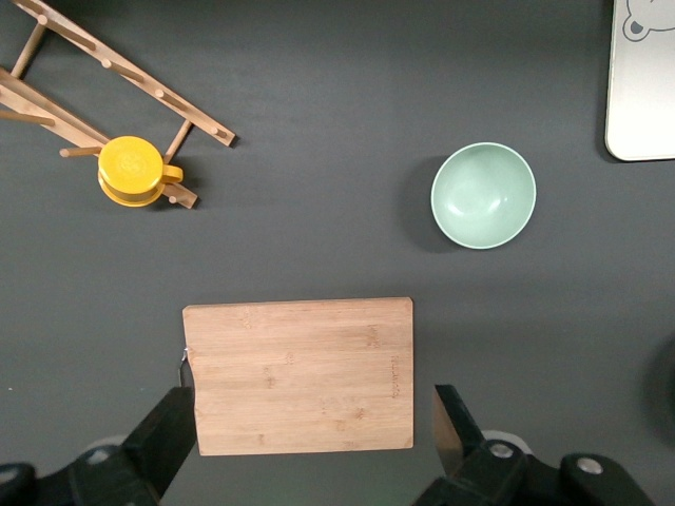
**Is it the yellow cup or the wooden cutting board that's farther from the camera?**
wooden cutting board

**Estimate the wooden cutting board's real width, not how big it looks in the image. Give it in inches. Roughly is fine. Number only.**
13

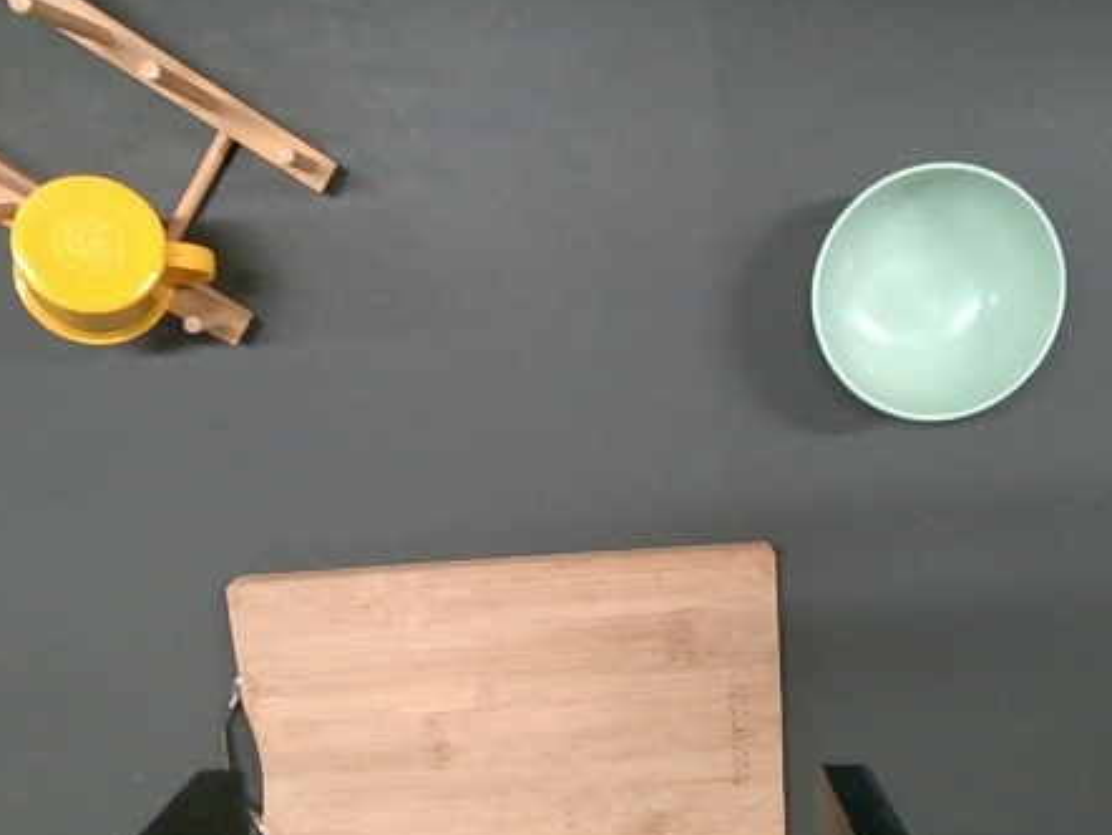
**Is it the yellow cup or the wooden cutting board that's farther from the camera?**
wooden cutting board

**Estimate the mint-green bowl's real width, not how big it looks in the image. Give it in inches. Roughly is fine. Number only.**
5

